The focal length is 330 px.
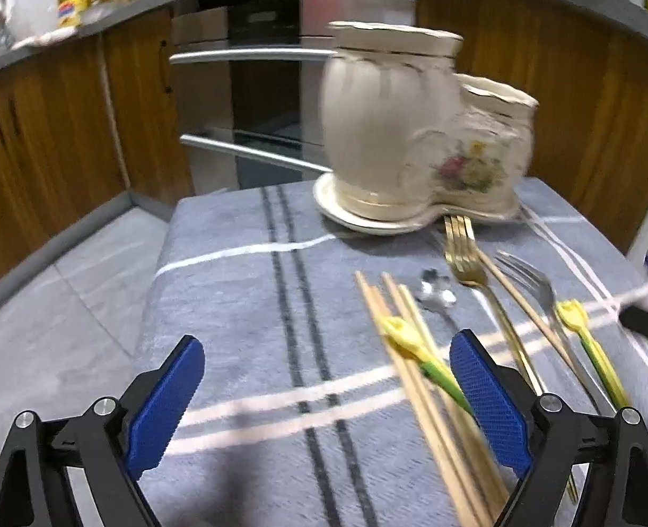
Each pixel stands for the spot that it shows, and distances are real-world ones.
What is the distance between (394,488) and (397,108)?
0.195 meters

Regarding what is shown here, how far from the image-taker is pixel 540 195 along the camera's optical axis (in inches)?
12.33

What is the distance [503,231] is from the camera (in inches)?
10.30

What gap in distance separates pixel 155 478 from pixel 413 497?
0.116 m

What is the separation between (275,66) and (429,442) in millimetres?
615

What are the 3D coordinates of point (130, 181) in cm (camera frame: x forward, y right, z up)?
(109.6, -76.3, 31.4)

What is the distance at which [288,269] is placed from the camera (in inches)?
8.64

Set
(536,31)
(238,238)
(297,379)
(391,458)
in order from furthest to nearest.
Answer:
(536,31) → (238,238) → (297,379) → (391,458)

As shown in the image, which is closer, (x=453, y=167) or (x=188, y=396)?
(x=188, y=396)

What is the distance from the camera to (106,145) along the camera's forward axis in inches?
37.71

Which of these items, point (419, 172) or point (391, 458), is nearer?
point (391, 458)

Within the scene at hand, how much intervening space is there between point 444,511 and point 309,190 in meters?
0.262

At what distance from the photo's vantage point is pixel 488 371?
0.086 meters

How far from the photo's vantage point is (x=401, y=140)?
0.182m

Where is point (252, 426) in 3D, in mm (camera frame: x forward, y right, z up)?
(138, -34, -77)

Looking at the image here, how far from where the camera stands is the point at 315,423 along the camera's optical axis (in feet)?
0.465

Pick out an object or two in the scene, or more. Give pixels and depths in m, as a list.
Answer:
- grey striped cloth [285,332]: 0.181 m
- floor [61,300]: 0.801 m
- silver fork [533,284]: 0.211 m
- small silver spoon [436,290]: 0.202 m
- gold fork [464,253]: 0.231 m
- oven [263,73]: 0.548 m

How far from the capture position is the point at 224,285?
0.677 ft
